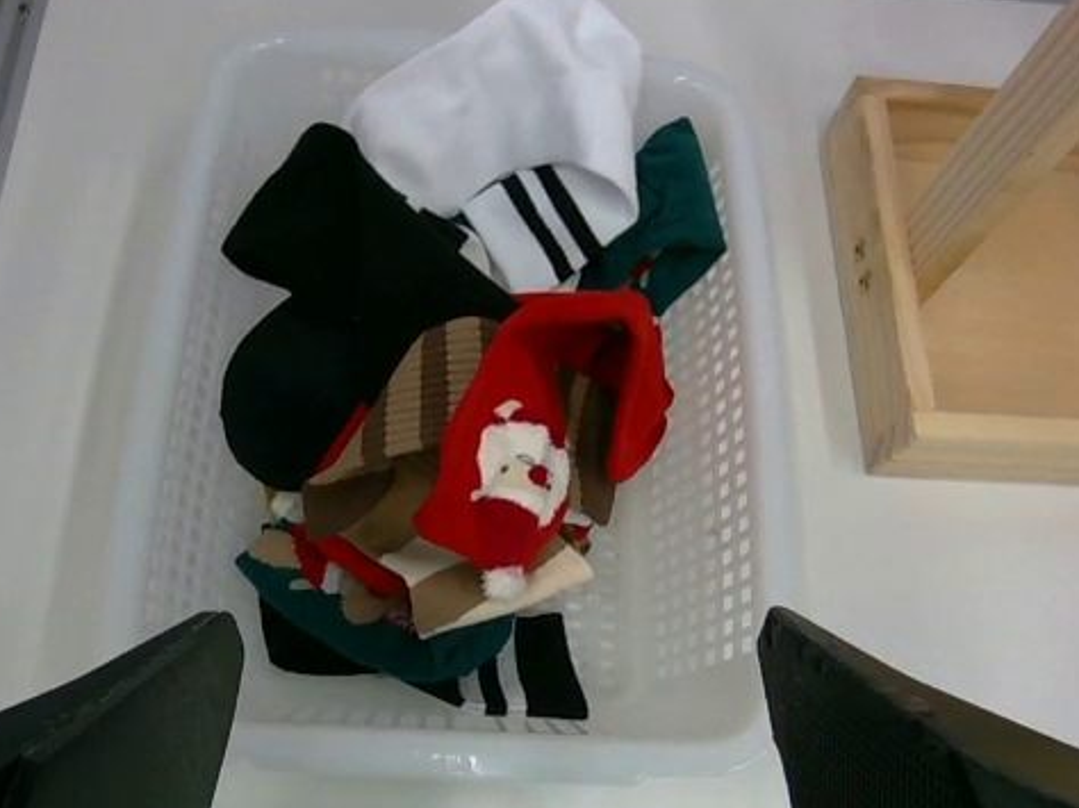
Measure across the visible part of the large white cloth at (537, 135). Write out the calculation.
Physical size ≈ 12.5 cm
Endpoints: (444, 42), (627, 225)
Size in the image = √((627 - 444)² + (225 - 42)²) = 259 px
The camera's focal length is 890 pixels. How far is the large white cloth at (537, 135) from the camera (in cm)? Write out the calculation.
Depth = focal length · physical size / size in the image = 890 · 12.5 / 259 = 43.0 cm
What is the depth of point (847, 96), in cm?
53.0
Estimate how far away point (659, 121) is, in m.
0.45
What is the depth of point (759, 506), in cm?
36.5
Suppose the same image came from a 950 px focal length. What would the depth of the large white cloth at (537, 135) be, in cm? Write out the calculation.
Depth = focal length · physical size / size in the image = 950 · 12.5 / 259 = 45.8 cm
